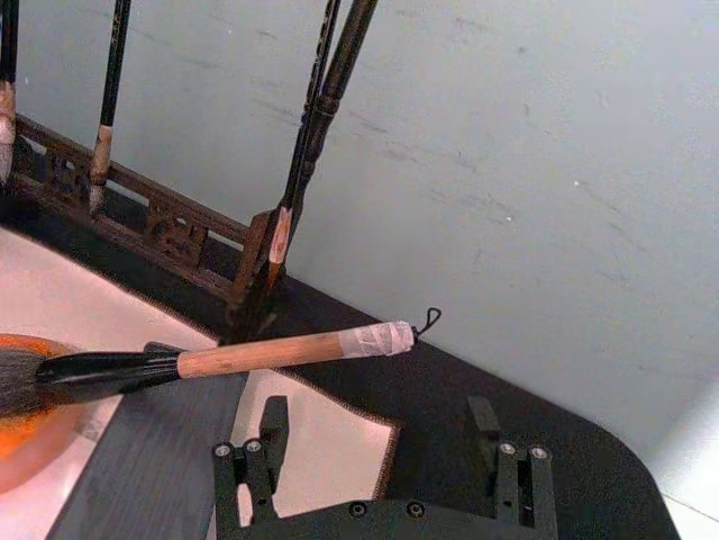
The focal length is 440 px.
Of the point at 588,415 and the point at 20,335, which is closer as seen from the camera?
the point at 20,335

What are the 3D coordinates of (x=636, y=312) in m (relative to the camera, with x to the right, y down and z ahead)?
(0.265, 0.040, 0.416)

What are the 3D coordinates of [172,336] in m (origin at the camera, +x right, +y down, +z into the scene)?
(-0.145, 0.052, 0.346)

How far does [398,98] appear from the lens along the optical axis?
1.331 feet

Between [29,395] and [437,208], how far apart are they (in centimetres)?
34.5

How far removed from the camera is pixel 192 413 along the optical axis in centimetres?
23.6

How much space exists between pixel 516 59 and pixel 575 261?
7.45 inches

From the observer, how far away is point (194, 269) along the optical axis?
32.9cm

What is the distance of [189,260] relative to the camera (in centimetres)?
32.7

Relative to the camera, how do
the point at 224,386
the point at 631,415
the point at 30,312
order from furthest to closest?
the point at 631,415 > the point at 30,312 > the point at 224,386

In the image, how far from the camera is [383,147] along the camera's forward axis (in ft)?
1.39

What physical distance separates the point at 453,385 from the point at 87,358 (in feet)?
1.03

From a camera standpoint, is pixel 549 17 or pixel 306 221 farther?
pixel 306 221

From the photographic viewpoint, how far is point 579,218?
1.312 feet

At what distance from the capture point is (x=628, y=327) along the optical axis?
0.42 m

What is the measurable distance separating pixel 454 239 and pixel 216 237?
0.880 feet

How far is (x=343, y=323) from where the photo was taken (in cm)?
45.0

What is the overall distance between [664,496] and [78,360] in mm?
576

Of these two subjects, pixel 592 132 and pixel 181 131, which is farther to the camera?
pixel 181 131

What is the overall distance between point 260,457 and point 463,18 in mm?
375

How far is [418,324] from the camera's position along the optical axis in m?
0.48

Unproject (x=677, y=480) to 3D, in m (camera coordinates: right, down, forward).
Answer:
(0.342, 0.224, 0.467)

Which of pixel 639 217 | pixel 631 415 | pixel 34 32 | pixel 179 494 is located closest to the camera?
pixel 179 494
